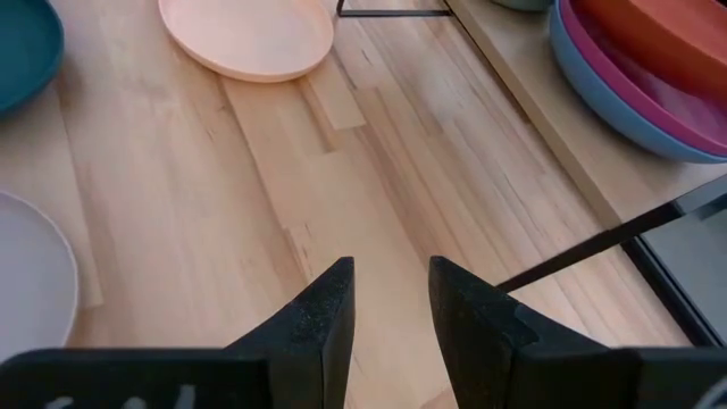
### Where in the image can you see a magenta plate?
(670, 97)

### how far away is the blue plate at (615, 102) from the camera in this shot
Tell me briefly.
Maybe 0.255 m.

### Between the point at (224, 61) and the point at (83, 264), which is nearer the lens? Answer in a sentence.
That's the point at (83, 264).

### Could you estimate how far the point at (147, 120) is from the camera? Tell me briefly.
Around 0.329 m.

